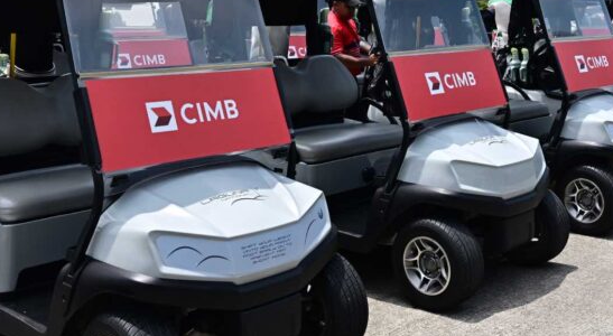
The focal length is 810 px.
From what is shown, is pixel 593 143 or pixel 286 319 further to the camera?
pixel 593 143

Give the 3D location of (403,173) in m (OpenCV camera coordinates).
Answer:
(0.58, 0.03, 4.77)

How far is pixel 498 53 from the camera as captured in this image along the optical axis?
7.51 metres

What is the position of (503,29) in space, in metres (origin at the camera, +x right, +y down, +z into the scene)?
(2.07, -1.45, 8.32)

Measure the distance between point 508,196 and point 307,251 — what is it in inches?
65.4

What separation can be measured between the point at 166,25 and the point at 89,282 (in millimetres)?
1193

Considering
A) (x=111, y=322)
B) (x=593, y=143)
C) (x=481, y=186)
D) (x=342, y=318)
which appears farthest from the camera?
(x=593, y=143)

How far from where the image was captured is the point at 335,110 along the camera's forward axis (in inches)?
225

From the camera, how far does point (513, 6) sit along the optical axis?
22.5 ft

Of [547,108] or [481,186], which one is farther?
[547,108]

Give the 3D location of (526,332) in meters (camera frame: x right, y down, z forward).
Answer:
(1.16, 0.87, 4.27)

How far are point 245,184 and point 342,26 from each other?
11.9 feet

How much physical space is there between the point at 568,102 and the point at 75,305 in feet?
14.4

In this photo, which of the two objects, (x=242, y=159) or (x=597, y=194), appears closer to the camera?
(x=242, y=159)

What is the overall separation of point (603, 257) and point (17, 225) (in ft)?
12.7

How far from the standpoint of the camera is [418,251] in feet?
15.3

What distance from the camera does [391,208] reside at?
15.5 ft

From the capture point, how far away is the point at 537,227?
5157 millimetres

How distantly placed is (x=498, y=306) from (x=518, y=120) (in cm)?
207

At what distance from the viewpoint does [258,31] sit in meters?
3.89

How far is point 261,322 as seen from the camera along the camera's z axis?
3236 millimetres

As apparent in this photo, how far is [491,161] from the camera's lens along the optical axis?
4.59 m

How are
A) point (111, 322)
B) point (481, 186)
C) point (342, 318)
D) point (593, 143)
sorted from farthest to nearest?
point (593, 143)
point (481, 186)
point (342, 318)
point (111, 322)
